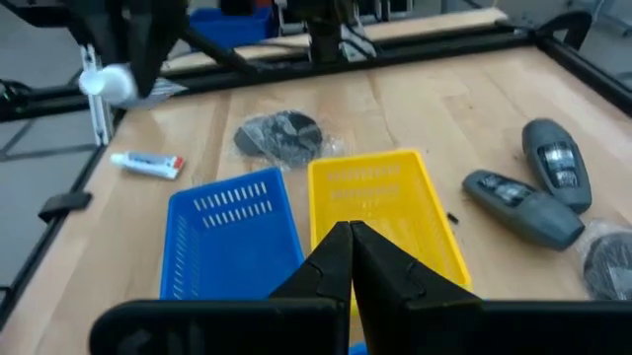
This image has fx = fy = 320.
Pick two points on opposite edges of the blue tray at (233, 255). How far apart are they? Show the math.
Actual size ≈ 11.3 cm
Edges: (164, 259), (294, 225)
Apparent size = √((294 − 164)² + (259 − 225)²) = 134 px
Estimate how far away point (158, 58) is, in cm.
23.4
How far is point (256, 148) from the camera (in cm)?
42.8
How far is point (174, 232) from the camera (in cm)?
29.4
